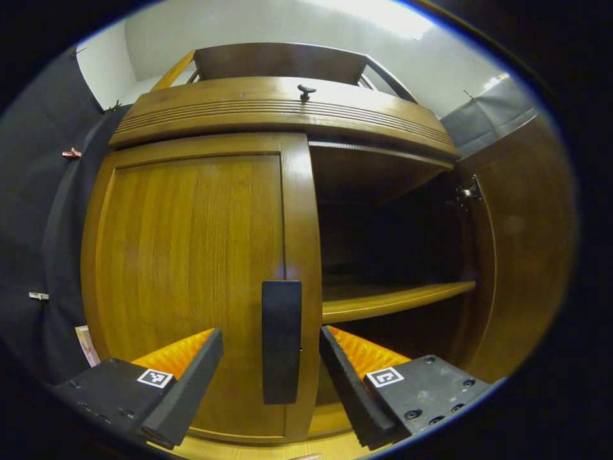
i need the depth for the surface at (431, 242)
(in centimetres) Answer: about 36.1 cm
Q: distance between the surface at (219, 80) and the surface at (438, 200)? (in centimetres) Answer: about 45.0 cm
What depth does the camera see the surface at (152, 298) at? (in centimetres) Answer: about 13.5 cm
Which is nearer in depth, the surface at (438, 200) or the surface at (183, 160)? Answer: the surface at (183, 160)
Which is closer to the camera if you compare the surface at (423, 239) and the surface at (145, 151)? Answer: the surface at (145, 151)
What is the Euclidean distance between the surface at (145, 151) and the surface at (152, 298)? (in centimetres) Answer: about 18.3 cm
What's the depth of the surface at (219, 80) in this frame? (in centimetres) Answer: about 22.1 cm
